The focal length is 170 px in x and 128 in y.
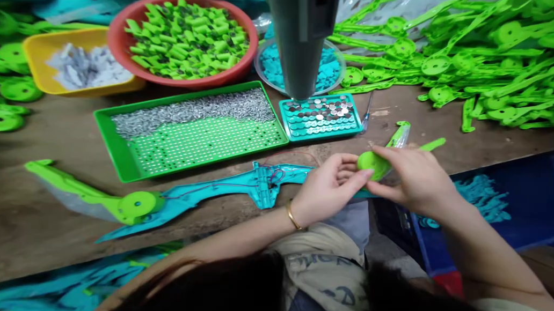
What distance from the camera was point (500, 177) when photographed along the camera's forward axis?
1.754 ft

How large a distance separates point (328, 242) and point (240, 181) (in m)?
0.23

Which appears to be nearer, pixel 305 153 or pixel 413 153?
pixel 413 153

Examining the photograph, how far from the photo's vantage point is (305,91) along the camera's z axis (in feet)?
0.60

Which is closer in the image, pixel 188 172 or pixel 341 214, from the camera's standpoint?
pixel 188 172

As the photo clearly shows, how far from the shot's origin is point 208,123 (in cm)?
33.2

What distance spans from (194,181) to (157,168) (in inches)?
2.39

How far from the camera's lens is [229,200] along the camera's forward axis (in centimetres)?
32.2

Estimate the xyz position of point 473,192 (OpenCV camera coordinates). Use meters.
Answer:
(0.835, 0.210, 0.541)

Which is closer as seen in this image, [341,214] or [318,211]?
[318,211]

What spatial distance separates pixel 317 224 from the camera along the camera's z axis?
36.0 centimetres

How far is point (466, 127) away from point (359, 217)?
0.36 meters

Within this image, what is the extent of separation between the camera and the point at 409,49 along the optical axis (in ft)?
0.91

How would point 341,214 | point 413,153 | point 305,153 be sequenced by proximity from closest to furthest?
1. point 413,153
2. point 305,153
3. point 341,214

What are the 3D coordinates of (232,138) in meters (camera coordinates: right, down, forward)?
(-0.071, -0.038, 0.324)

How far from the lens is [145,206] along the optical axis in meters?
0.31

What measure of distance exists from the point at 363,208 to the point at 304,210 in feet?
1.04

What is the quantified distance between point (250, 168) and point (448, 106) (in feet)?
1.44

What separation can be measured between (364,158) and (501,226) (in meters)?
0.91

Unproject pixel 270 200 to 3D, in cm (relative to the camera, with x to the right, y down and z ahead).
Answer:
(-0.8, 9.8, 29.0)

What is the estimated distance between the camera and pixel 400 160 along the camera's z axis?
17.3cm

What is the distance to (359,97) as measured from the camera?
1.015 feet

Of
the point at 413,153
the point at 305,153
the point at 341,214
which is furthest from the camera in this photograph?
the point at 341,214
